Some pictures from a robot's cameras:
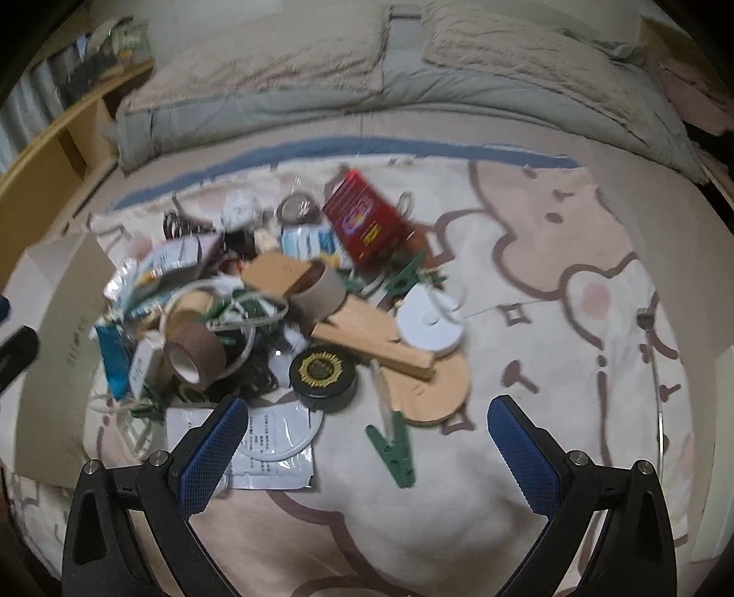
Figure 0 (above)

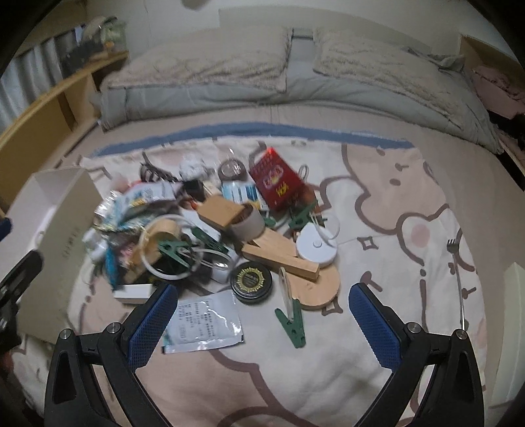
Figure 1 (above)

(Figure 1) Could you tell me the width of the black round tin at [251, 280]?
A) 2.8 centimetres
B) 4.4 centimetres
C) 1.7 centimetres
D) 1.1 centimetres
B

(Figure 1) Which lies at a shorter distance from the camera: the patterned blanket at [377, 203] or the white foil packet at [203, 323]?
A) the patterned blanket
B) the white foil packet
B

